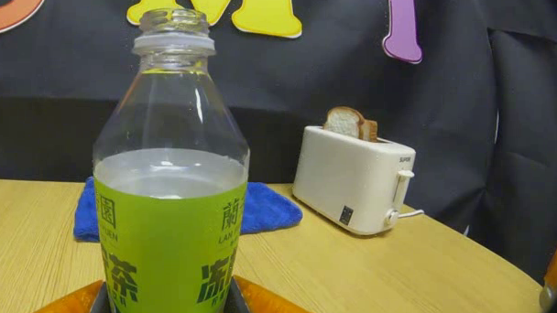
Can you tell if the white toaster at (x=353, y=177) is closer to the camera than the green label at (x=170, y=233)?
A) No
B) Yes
A
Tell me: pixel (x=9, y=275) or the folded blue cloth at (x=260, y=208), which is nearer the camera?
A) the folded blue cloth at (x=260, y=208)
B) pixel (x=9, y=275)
B
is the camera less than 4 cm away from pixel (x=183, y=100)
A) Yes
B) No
B
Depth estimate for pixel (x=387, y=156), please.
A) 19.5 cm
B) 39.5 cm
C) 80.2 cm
B
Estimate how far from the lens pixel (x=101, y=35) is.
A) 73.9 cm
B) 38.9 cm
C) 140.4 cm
B
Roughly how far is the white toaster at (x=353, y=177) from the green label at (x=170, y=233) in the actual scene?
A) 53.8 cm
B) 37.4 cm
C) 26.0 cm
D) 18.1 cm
B
